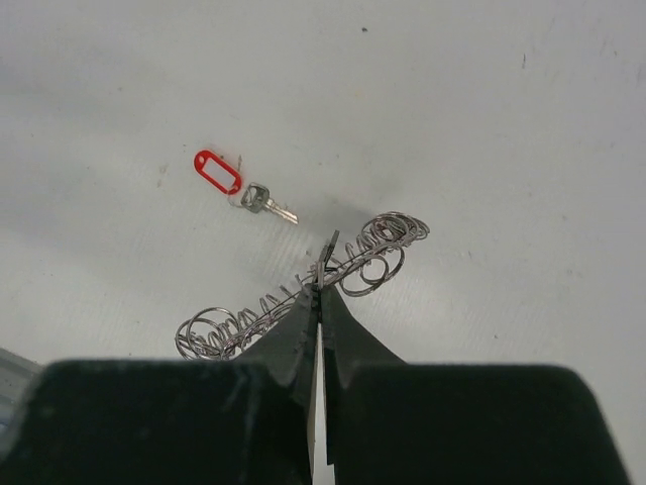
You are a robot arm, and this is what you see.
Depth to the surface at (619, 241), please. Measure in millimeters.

approximately 338mm

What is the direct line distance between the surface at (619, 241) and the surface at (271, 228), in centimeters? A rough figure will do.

approximately 30cm

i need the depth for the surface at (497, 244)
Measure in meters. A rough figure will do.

approximately 0.34m

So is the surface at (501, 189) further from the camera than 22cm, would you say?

yes

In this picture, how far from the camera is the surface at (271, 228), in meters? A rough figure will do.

approximately 0.34m

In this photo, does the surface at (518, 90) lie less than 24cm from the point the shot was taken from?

no

